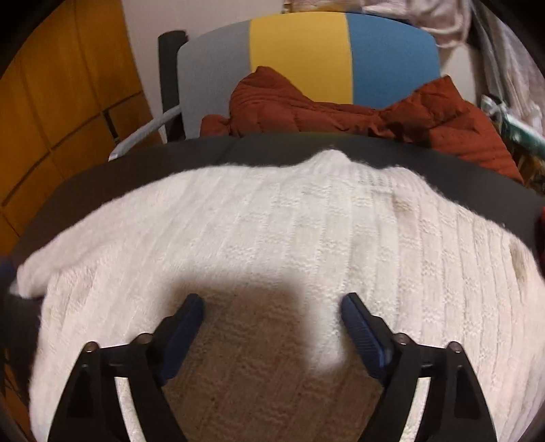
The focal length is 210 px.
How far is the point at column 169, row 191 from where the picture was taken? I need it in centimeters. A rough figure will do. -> 21 centimeters
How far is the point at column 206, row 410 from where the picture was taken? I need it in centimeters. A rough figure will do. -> 8 centimeters
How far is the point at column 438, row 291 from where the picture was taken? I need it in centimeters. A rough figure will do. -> 10 centimeters
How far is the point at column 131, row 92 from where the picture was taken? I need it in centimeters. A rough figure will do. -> 88 centimeters
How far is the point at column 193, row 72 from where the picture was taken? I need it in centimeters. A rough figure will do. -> 67 centimeters
